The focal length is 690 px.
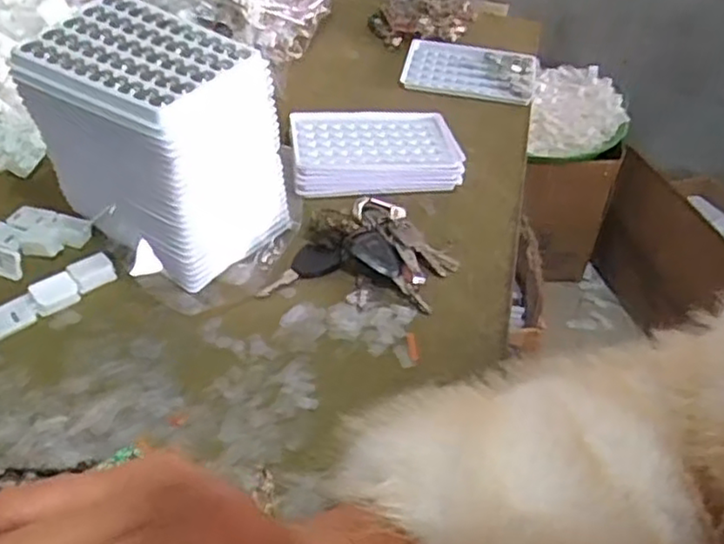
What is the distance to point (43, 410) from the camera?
38.2 cm

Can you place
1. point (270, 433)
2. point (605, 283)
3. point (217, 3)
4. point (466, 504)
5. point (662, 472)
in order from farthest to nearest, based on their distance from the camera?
1. point (605, 283)
2. point (217, 3)
3. point (270, 433)
4. point (662, 472)
5. point (466, 504)

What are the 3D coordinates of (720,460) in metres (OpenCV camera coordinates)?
(0.145, 0.076, 0.274)

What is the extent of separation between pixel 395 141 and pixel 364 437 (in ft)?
1.001

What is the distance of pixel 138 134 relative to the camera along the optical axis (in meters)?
0.380

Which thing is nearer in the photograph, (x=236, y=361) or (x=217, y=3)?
(x=236, y=361)

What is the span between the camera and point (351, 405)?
38.6 cm

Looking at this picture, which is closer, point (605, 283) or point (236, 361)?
point (236, 361)

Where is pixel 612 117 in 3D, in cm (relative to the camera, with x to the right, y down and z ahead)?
(48.7, -30.2, 130.6)

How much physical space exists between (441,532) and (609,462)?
8.7 centimetres

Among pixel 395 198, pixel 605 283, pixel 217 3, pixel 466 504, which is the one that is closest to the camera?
pixel 466 504

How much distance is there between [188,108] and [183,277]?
113 millimetres

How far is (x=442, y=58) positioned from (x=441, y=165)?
0.751ft

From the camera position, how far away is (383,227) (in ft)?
1.557

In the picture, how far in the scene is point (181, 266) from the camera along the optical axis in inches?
17.19

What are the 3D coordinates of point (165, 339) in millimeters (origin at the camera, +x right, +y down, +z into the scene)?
(-117, 40, 416)

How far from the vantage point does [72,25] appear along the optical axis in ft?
1.404

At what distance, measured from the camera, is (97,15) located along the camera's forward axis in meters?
0.435

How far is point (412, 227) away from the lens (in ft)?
1.590

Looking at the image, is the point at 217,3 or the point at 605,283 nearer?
the point at 217,3

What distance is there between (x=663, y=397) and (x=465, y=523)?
0.115 meters

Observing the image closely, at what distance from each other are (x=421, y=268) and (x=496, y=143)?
0.606 ft

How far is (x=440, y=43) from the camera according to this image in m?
0.704
